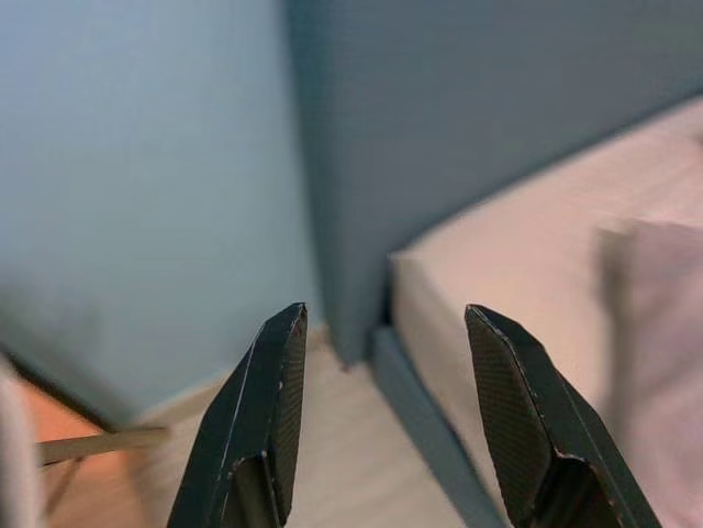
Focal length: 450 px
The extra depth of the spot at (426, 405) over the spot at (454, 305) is 16 centimeters.
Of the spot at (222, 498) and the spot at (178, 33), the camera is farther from the spot at (178, 33).
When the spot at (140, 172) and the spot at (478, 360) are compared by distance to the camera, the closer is the spot at (478, 360).
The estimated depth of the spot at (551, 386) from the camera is 8 centimeters.
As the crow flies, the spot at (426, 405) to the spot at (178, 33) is 55 centimeters.
